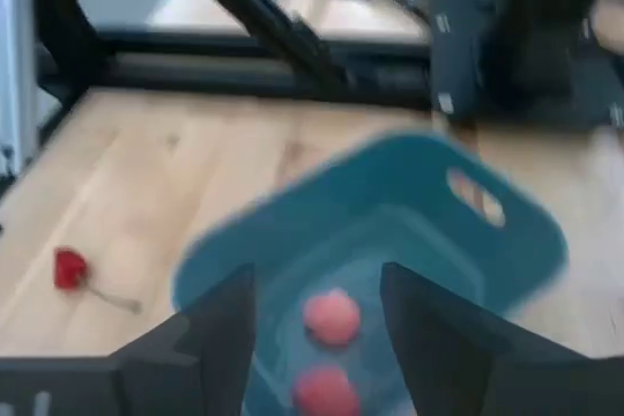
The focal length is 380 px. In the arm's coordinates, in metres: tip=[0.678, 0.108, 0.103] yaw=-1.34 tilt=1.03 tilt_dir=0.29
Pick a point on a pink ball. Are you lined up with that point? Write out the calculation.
Pink ball: pixel (332, 318)
Going straight down, the gripper lands at: (331, 363)
Offset right in the image ≈ 0.001 m
Offset up in the image ≈ 0.022 m
Image right, in the arm's axes = (cos(yaw), sin(yaw)) = (cos(-1.34), sin(-1.34)) = (0.229, -0.973)
Image up, in the arm's axes = (-sin(yaw), cos(yaw)) = (0.973, 0.229)
Move = offset right × image right + offset up × image up = 0.001 × (0.229, -0.973) + 0.022 × (0.973, 0.229) = (0.022, 0.004) m
New position = tip + move = (0.678, 0.108) + (0.022, 0.004) = (0.700, 0.112) m
Length of the move = √(0.022² + 0.004²) = 0.022 m
Lined up (within 0.02 m)? 0.022 ≥ 0.02, so no
